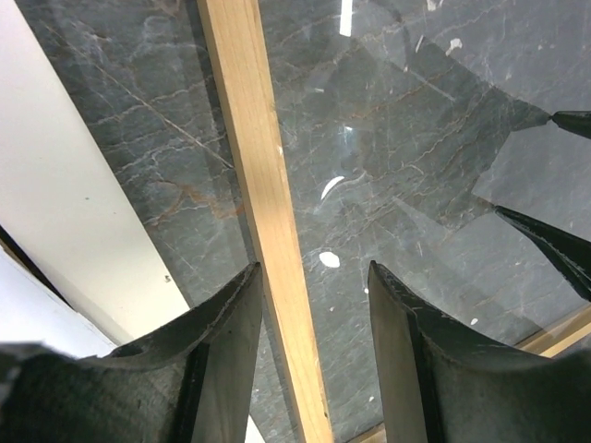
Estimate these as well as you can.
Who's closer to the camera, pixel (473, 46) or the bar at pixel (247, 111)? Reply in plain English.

That's the bar at pixel (247, 111).

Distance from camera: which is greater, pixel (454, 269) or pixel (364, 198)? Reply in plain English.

Pixel (454, 269) lies farther out.

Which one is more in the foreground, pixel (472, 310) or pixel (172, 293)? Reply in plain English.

Pixel (172, 293), I think.

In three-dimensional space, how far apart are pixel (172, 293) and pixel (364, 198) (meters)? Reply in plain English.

Around 0.105 m, point to point.

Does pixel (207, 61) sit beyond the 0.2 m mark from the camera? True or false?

false

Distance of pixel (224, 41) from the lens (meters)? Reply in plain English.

Somewhere near 0.140 m.

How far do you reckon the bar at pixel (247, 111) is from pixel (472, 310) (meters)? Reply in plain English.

Looks like 0.232 m.

